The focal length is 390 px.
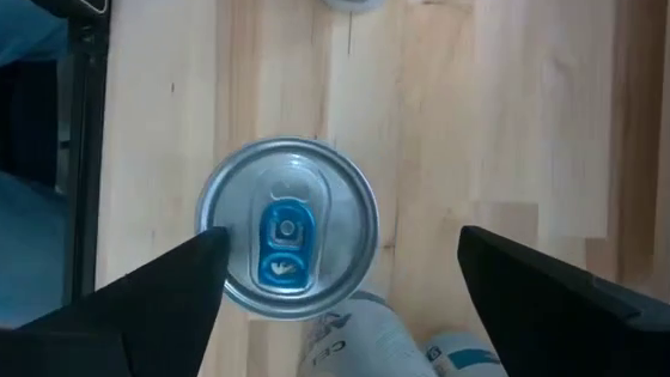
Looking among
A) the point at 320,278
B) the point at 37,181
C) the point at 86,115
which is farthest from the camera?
the point at 37,181

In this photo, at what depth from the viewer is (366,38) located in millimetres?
243

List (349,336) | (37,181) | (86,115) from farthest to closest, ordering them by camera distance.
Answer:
(37,181)
(86,115)
(349,336)

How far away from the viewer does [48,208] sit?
50.5 centimetres

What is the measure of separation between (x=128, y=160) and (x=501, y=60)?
24.2 centimetres

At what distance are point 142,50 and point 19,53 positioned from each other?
0.420m

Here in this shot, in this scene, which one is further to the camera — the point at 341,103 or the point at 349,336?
the point at 341,103

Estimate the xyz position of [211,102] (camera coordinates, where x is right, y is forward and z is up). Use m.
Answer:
(-0.077, 0.238, 0.054)

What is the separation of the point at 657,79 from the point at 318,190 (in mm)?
259

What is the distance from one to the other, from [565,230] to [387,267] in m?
0.114

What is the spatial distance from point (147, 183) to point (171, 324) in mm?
188

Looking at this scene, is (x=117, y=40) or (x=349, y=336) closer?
(x=349, y=336)

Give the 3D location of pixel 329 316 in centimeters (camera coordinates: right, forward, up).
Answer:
(-0.3, 17.7, -5.7)

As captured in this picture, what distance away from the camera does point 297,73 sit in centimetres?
24.1

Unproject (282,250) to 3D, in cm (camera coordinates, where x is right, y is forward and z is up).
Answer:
(-1.4, 10.6, -1.7)

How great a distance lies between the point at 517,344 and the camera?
0.280ft

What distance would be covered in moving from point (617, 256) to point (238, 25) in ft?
0.909

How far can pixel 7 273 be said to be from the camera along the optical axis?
45.6 cm

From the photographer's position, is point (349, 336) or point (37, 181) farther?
point (37, 181)

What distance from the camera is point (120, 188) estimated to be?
23.6 cm

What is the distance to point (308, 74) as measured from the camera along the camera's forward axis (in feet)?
0.791

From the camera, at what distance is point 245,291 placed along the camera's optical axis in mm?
110

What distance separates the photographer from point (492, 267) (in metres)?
0.093
